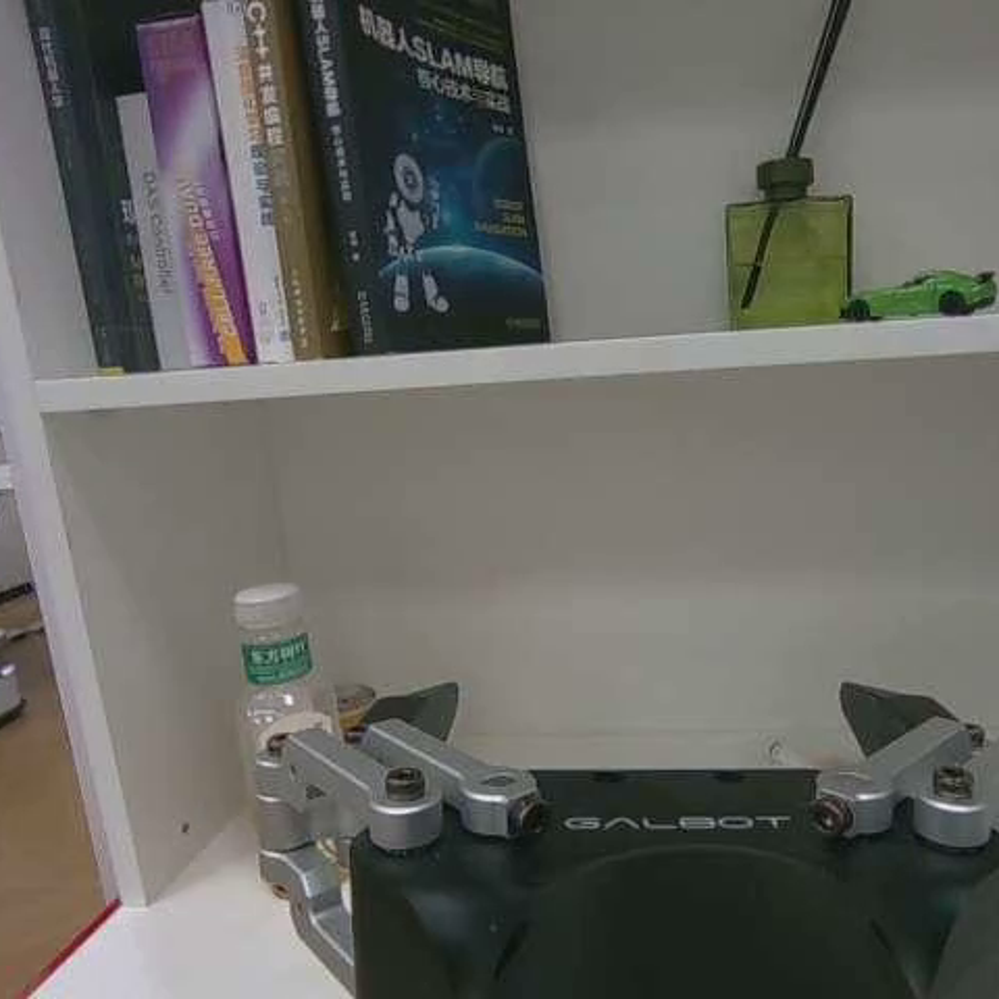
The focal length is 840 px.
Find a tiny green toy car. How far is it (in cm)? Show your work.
Pixel: (916, 296)
Edges: (851, 300), (998, 289)
Span in the image = sqrt((998 - 851)**2 + (300 - 289)**2) = 147 px
True span ~ 7.4 cm
Depth = focal length * true span / span in the image = 840 * 7.4 / 147 = 42.3 cm
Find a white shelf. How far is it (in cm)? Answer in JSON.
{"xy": [650, 354], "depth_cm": 41.3}
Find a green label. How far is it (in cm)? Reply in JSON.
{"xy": [271, 675], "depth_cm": 52.2}
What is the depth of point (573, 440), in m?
0.694
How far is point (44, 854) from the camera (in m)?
1.898
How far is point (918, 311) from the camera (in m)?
0.452
